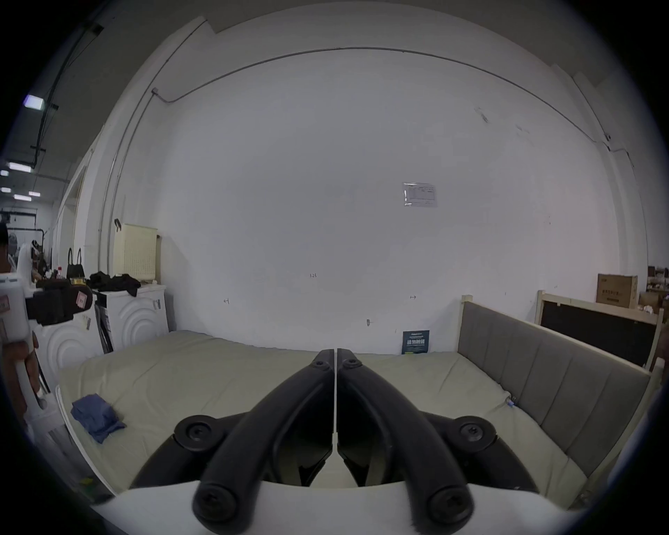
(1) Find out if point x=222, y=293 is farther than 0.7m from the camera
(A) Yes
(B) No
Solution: (A)
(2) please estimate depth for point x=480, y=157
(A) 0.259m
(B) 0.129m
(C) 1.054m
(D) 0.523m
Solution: (C)
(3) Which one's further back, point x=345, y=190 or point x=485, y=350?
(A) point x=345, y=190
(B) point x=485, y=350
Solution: (A)
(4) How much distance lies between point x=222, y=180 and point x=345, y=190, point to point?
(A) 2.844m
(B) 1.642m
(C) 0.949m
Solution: (C)
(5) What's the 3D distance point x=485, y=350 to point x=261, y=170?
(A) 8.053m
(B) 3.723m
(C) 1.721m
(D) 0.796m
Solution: (C)
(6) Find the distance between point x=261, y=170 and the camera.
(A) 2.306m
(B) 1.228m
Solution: (B)
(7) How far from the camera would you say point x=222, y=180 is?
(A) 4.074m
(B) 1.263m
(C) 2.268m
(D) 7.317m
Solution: (B)
